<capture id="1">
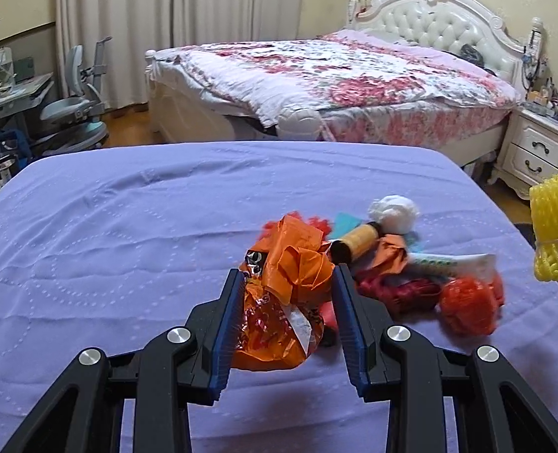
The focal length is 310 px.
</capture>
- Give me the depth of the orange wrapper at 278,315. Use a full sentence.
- The distance between the lens and the orange wrapper at 278,315 is 10.6 cm.
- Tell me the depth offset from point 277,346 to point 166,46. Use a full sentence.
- The front-to-back separation from point 277,346 back to point 166,46 is 212.8 cm.
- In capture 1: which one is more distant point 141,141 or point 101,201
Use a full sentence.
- Given point 141,141 and point 101,201, the farther one from the lens is point 141,141.
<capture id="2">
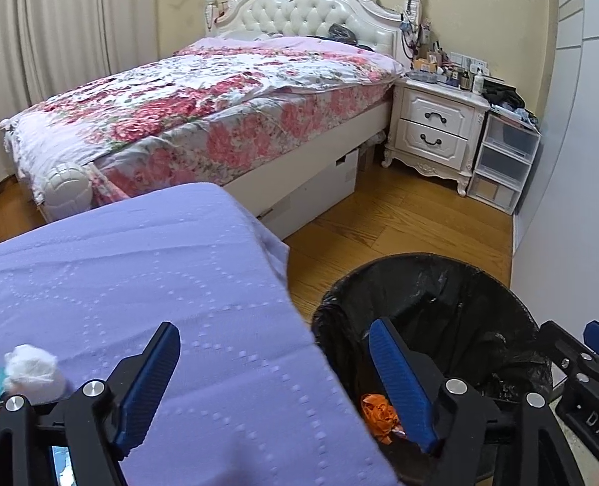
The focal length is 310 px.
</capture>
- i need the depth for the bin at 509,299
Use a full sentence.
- The bin at 509,299 is at a depth of 30.4 cm.
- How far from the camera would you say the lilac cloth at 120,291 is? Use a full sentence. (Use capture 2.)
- The z-distance from the camera to the lilac cloth at 120,291 is 20.4 cm.
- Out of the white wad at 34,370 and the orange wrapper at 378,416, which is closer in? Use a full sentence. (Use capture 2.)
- From the camera's viewpoint, the closer of the white wad at 34,370 and the orange wrapper at 378,416 is the white wad.
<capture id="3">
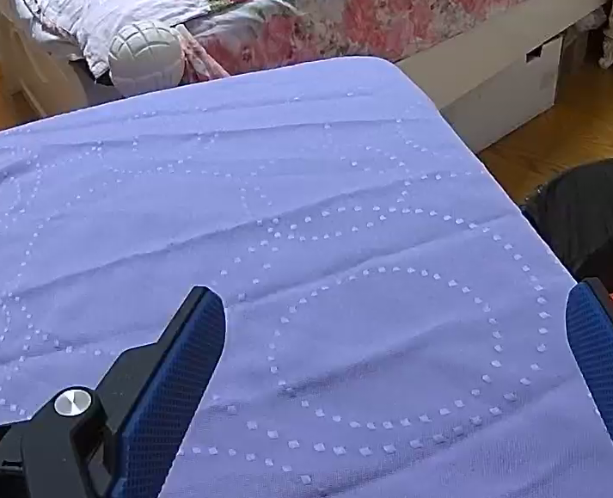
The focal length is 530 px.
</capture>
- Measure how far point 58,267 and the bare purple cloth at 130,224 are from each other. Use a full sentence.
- The Euclidean distance from point 58,267 to the bare purple cloth at 130,224 measures 5.2 cm.
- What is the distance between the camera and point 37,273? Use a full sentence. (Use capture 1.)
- Judging by eye, point 37,273 is 22.6 cm from the camera.
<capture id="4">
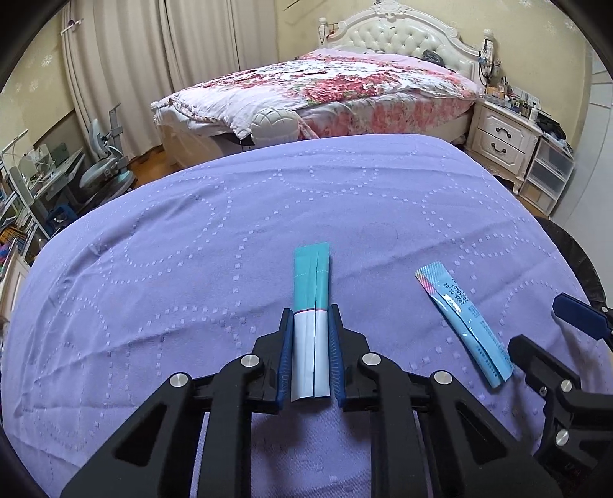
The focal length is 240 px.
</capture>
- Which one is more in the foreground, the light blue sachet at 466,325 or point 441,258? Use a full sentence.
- Out of the light blue sachet at 466,325 and point 441,258, closest to the camera is the light blue sachet at 466,325.
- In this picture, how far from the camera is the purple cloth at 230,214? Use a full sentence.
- Relative to the camera, the purple cloth at 230,214 sits at a depth of 18.7 cm.
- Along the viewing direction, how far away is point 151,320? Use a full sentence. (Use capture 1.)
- Point 151,320 is at a depth of 20.8 cm.
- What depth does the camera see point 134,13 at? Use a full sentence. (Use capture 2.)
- Looking through the camera, point 134,13 is about 196.0 cm away.
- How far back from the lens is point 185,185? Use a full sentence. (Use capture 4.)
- The camera is separated from point 185,185 by 22.3 cm.
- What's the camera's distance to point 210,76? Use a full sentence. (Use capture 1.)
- The distance from the camera to point 210,76 is 92.6 cm.
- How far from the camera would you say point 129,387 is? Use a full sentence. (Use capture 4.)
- Seen from the camera, point 129,387 lies at a depth of 9.7 cm.
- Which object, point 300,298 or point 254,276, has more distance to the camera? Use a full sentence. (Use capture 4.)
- Of point 300,298 and point 254,276, the more remote from the camera is point 254,276.
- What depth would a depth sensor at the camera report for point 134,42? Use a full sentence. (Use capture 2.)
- In camera coordinates, point 134,42 has a depth of 214.4 cm.
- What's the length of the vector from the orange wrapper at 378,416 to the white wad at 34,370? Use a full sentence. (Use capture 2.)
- The real-world distance between the orange wrapper at 378,416 and the white wad at 34,370 is approximately 32.9 cm.
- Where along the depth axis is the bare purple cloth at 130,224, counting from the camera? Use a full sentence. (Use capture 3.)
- The distance between the lens and the bare purple cloth at 130,224 is 31.2 cm.
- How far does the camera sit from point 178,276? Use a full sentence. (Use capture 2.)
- Along the camera's viewing axis, point 178,276 is 21.8 cm out.
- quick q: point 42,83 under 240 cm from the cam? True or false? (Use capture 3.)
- True
